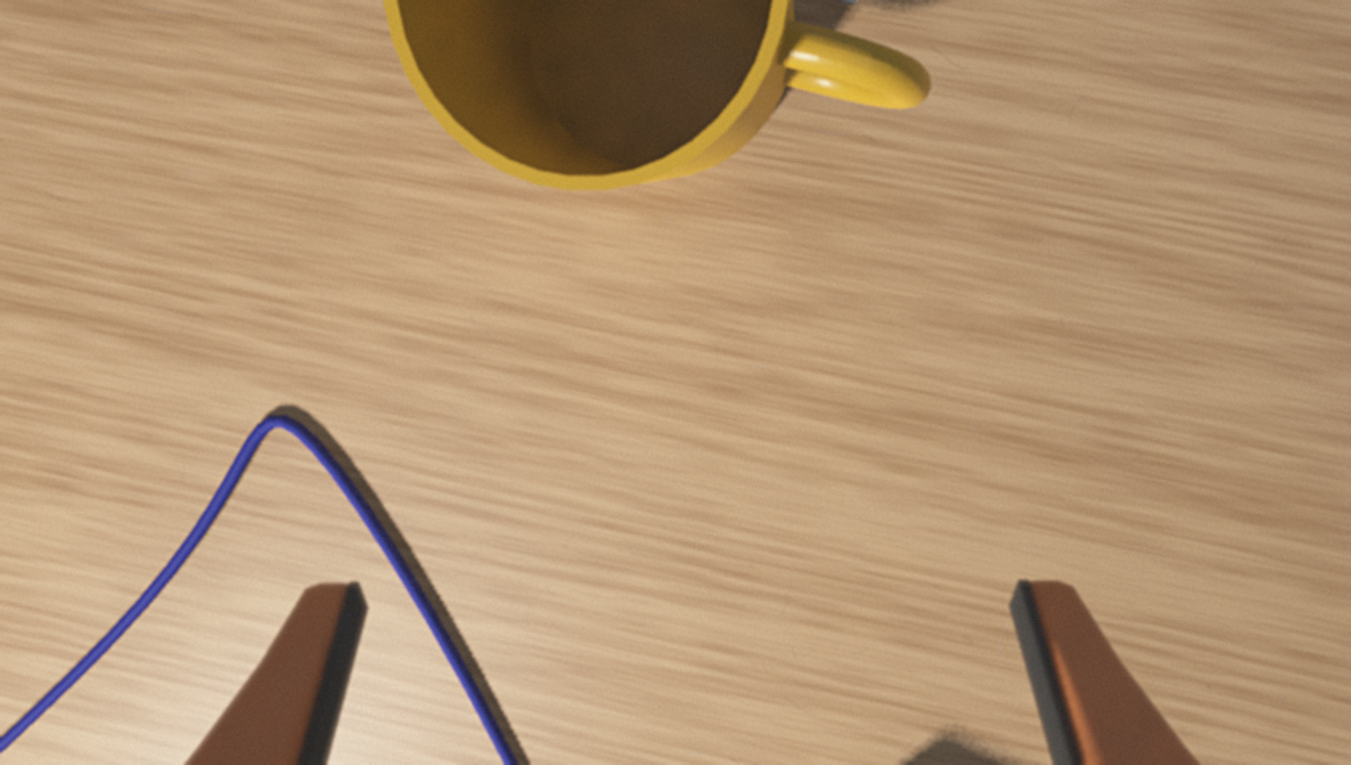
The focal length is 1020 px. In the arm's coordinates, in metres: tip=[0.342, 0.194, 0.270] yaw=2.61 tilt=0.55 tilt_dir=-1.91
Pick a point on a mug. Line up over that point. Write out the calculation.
Mug: at (626, 80)
Going straight down, the gripper lands at: (766, 293)
Offset right in the image: about -0.044 m
Offset up in the image: about 0.067 m
Image right, in the arm's axes = (cos(yaw), sin(yaw)) = (cos(2.61), sin(2.61)) = (-0.862, 0.507)
Image up, in the arm's axes = (-sin(yaw), cos(yaw)) = (-0.507, -0.862)
Move = offset right * image right + offset up * image up = -0.044 * (-0.862, 0.507) + 0.067 * (-0.507, -0.862) = (0.004, -0.080) m
Goal = tip + move = (0.342, 0.194) + (0.004, -0.080) = (0.346, 0.114) m
Distance to move = sqrt(0.004^2 + (-0.080)^2) = 0.080 m
Lined up before moving (within 0.02 m)? 0.080 >= 0.02, so no
